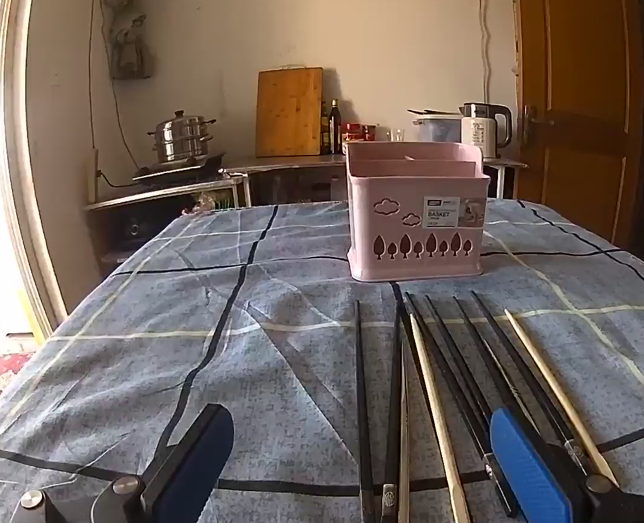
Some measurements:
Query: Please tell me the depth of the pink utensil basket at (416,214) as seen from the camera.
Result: 37 cm
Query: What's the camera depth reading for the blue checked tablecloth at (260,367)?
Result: 25 cm
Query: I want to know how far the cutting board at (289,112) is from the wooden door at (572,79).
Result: 133 cm
